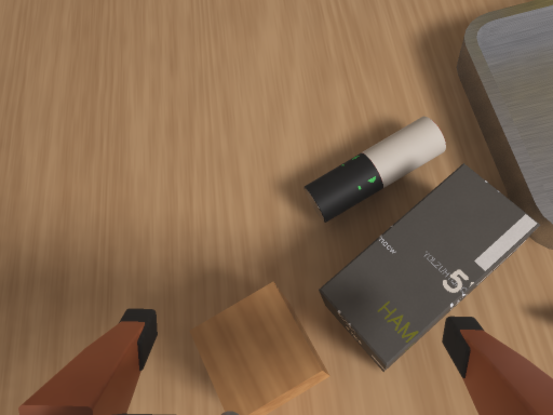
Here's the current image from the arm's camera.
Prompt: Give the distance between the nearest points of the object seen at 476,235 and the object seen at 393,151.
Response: 2 cm.

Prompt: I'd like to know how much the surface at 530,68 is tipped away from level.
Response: 0°.

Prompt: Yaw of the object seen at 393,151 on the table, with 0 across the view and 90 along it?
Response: 29°.

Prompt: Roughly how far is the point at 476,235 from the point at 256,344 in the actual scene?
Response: 10 cm.

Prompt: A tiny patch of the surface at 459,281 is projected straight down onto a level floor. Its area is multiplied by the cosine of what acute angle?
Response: 0°.

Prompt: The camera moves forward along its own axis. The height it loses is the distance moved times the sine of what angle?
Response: 65°.

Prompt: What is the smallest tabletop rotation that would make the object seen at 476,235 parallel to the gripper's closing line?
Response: 40°.

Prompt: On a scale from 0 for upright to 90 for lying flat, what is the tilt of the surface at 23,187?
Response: 90°.

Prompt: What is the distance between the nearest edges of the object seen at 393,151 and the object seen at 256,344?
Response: 4 cm.

